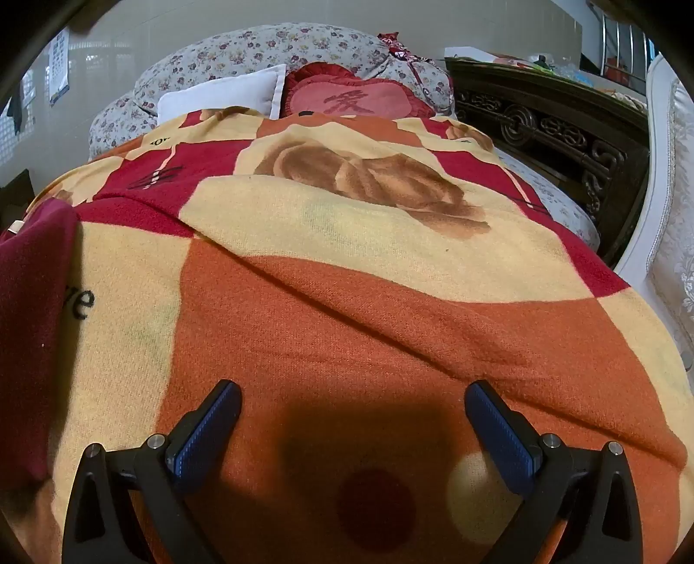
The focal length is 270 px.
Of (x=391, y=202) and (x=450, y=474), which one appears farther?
(x=391, y=202)

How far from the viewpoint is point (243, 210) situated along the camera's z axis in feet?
0.42

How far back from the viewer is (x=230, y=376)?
93 mm

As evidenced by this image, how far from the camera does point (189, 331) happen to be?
0.10 meters

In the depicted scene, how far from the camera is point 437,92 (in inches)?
25.27

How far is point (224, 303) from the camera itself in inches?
4.22

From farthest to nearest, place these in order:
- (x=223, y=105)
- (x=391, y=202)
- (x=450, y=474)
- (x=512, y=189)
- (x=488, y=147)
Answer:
(x=223, y=105), (x=488, y=147), (x=512, y=189), (x=391, y=202), (x=450, y=474)

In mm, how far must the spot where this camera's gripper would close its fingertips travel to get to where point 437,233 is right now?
101

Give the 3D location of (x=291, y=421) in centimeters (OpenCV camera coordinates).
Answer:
(-2.1, 4.1, 8.8)

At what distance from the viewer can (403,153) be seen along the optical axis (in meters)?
0.27

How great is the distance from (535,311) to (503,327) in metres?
0.03

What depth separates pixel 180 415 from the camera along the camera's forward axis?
0.264 feet

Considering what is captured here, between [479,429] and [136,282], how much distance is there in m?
0.16

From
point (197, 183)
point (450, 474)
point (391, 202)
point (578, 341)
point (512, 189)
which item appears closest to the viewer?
point (450, 474)

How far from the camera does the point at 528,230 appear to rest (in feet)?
0.52

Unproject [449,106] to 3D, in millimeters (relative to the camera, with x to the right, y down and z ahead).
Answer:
(342, -683, 676)

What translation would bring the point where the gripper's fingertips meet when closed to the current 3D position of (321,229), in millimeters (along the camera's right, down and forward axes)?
(-15, -76, 1)

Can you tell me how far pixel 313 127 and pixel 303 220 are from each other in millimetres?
252

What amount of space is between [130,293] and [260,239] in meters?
0.07

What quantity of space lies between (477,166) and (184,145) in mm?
414

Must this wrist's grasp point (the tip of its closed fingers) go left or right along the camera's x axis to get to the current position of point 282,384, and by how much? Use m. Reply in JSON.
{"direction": "left", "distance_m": 0.026}

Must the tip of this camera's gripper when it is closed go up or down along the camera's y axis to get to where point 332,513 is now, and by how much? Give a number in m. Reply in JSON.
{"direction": "down", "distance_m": 0.034}

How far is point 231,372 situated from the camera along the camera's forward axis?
93 millimetres

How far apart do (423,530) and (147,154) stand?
0.52m

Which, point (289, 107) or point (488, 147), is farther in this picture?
point (289, 107)

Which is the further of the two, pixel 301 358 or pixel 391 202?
pixel 391 202

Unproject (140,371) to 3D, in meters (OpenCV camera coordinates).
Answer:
(-0.084, 0.026, 0.082)
